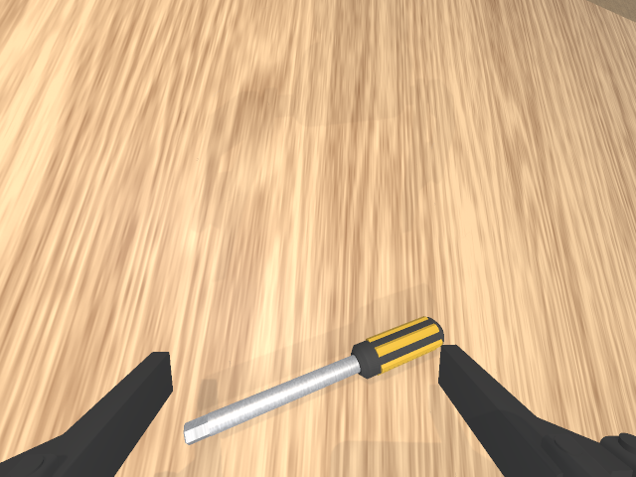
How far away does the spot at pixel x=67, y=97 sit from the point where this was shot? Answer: Roughly 153 mm.
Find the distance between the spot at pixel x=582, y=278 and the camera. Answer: Roughly 218 mm from the viewpoint.
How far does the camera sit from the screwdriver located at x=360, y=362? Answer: The camera is 138 mm from the screwdriver located at x=360, y=362.
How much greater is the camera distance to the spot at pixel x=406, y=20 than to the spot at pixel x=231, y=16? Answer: Depth difference is 53 mm.
